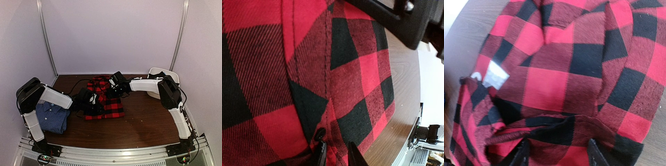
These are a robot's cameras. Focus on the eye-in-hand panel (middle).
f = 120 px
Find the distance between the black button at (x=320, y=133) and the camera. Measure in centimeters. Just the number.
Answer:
7.8
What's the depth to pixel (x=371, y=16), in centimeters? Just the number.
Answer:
6.8
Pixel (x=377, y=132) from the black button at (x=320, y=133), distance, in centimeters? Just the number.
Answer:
9.6
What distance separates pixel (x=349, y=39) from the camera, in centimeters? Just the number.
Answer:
9.8
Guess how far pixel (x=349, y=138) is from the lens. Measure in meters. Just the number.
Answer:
0.101
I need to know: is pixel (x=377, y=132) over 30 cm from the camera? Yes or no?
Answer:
no
